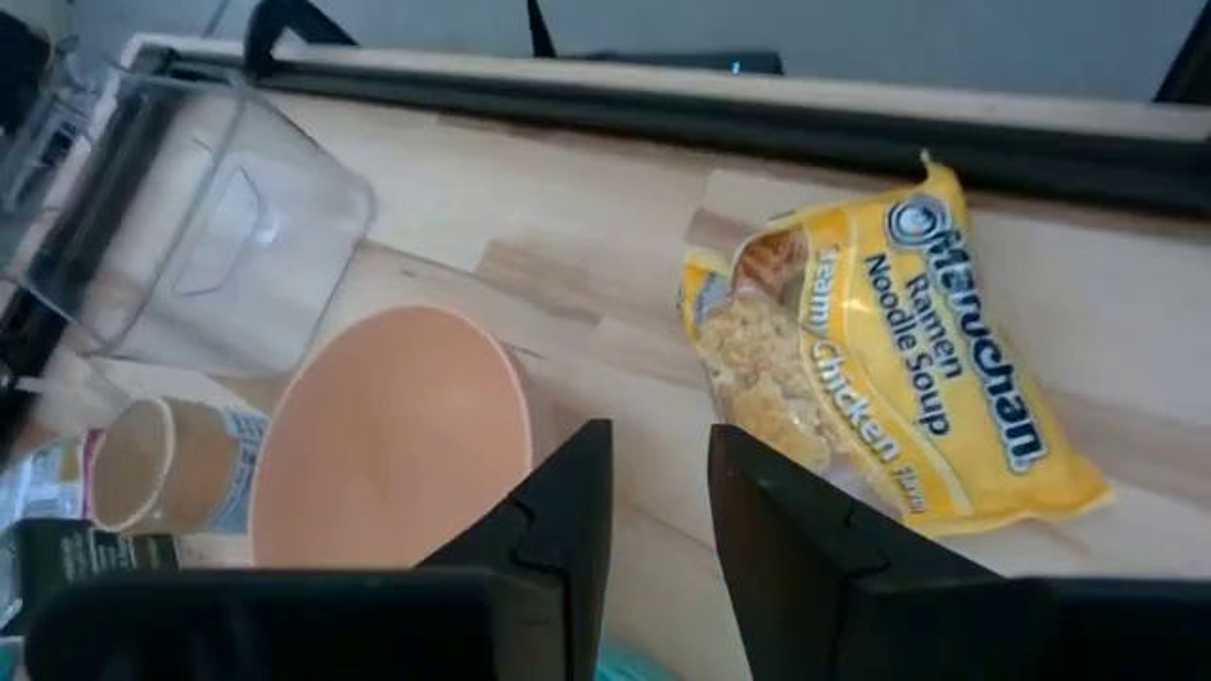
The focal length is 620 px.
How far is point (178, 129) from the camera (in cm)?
56.6
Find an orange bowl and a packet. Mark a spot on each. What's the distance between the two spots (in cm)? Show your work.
Orange bowl: at (405, 441), depth ≈ 31.4 cm
Packet: at (905, 396), depth ≈ 20.0 cm
Offset across the image ≈ 20.3 cm
Depth offset = 31.4 − 20.0 = 11.4 cm
Distance = √(offset across the image² + depth offset²) = √(20.3² + 11.4²) = 23.3 cm
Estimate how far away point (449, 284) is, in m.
0.360
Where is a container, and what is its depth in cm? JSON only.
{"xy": [161, 248], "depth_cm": 52.1}
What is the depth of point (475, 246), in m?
0.360
